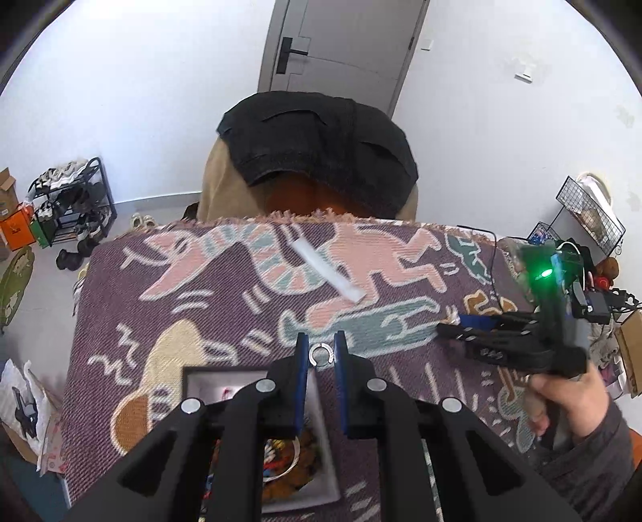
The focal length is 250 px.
Is the surface at column 265, row 115 nearer the camera than the jewelry box at column 326, row 468, or is it the reverse?
(A) the surface at column 265, row 115
(B) the jewelry box at column 326, row 468
B
depth from camera for the surface at column 298, row 286
(A) 30.0 centimeters
(B) 16.4 centimeters
A
the surface at column 183, row 133 further than 46 centimeters from cam
(A) No
(B) Yes
B
So how far away from us is the surface at column 391, row 247 in this picture?
(A) 75.7 centimeters
(B) 38.1 centimeters
B
Which object has the greater depth, the surface at column 133, row 153 or the surface at column 358, row 351?
(A) the surface at column 133, row 153
(B) the surface at column 358, row 351
A
Measure how far the jewelry box at column 326, row 468 and the surface at column 358, row 351 are from each other.
(A) 13.5 centimeters
(B) 6.4 centimeters
(C) 9.3 centimeters
A
How far is the surface at column 391, row 247 away from the surface at column 298, row 286?
(A) 17.1 centimeters
(B) 8.6 centimeters
(C) 34.2 centimeters
(D) 68.3 centimeters
A
